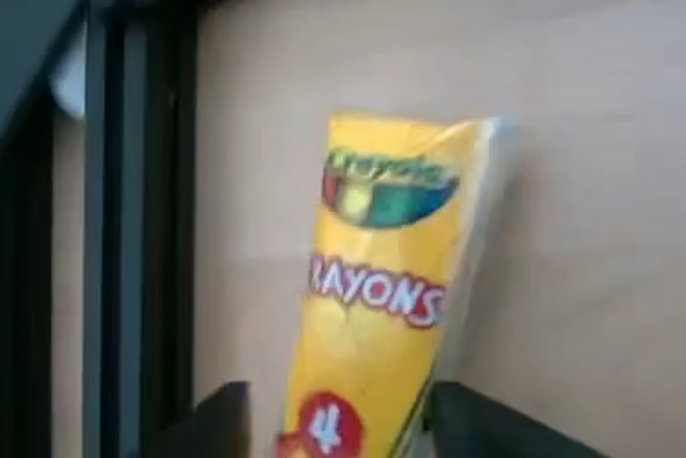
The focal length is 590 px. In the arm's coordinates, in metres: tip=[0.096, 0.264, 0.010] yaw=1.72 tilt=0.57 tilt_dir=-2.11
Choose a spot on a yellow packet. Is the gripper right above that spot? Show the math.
Yellow packet: at (413, 176)
Going straight down, the gripper lands at: (344, 401)
Offset right in the picture ≈ 0.014 m
Offset up in the picture ≈ 0.039 m
Picture right, in the arm's axes = (cos(yaw), sin(yaw)) = (cos(1.72), sin(1.72)) = (-0.149, 0.989)
Picture up, in the arm's axes = (-sin(yaw), cos(yaw)) = (-0.989, -0.149)
Move = offset right × picture right + offset up × picture up = 0.014 × (-0.149, 0.989) + 0.039 × (-0.989, -0.149) = (-0.041, 0.008) m
Target = tip + move = (0.096, 0.264) + (-0.041, 0.008) = (0.055, 0.272) m
Distance to move = √((-0.041)² + 0.008²) = 0.042 m
Lined up (within 0.02 m)? 0.042 ≥ 0.02, so no
